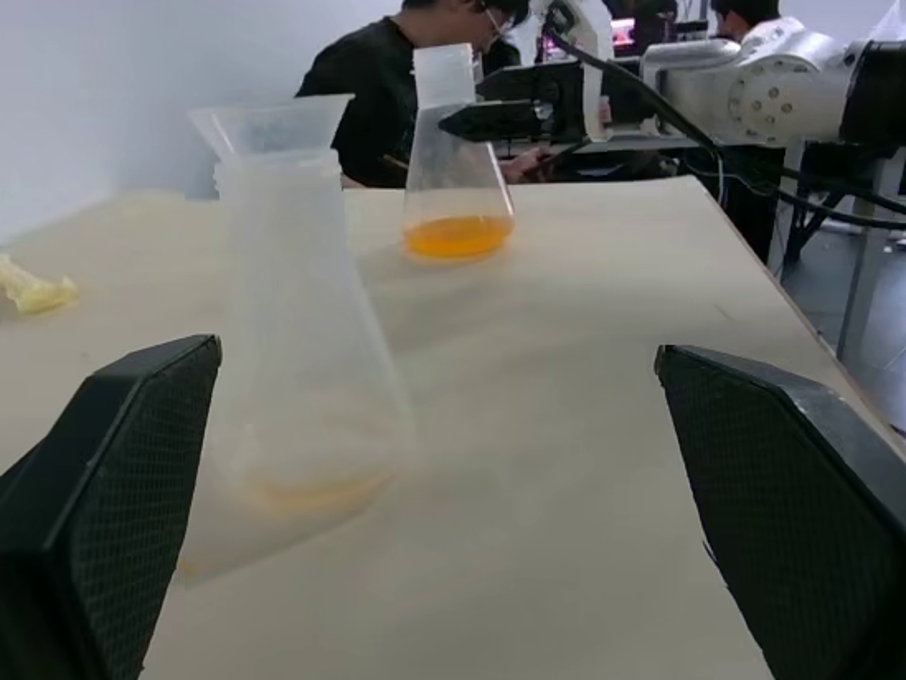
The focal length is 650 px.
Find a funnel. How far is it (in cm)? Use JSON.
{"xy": [299, 124], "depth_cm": 22.1}
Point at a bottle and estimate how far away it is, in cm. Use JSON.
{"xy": [456, 202], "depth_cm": 48.4}
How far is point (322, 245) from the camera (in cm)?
23.3
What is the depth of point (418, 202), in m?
0.49
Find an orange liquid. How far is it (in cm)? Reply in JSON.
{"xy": [453, 236], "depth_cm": 50.5}
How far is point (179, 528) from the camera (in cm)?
8.3
